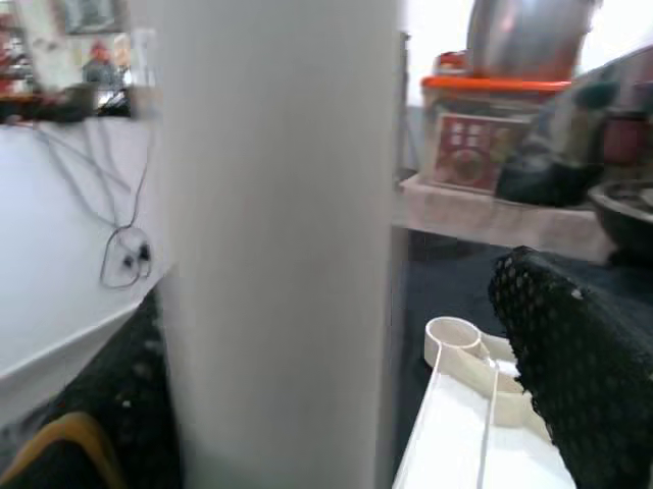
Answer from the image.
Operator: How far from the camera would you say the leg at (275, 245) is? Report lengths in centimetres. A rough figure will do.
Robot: The camera is 6 cm from the leg at (275, 245).
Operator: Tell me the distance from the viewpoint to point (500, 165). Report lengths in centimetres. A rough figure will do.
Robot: Maybe 92 cm.
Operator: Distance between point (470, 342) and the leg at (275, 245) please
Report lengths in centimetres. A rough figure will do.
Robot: Roughly 36 cm in a straight line.
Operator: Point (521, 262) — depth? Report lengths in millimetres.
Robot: Somewhere near 87 mm.
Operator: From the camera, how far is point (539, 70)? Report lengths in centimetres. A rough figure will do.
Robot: Roughly 90 cm from the viewpoint.
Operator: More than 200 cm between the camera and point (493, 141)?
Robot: no
